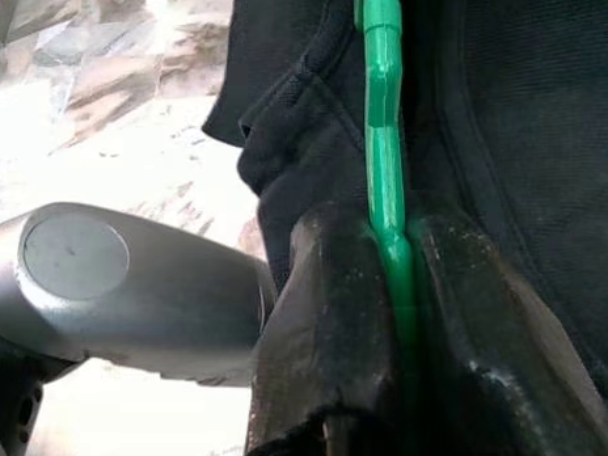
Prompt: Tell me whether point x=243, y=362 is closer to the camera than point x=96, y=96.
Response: Yep.

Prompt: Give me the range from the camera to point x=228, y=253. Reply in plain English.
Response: Looks like 12.7 in.

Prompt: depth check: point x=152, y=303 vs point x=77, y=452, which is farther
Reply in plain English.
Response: The farther one is point x=77, y=452.

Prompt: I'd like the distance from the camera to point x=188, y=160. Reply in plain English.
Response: Maybe 43.9 in.

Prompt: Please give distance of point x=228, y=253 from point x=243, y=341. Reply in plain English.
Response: They're about 2.1 in apart.

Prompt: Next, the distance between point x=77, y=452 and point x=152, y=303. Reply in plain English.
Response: Estimated: 30.4 in.

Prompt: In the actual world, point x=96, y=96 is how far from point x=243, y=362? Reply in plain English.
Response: I'd say 46.6 in.

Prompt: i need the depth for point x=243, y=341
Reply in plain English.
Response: Roughly 12.2 in.

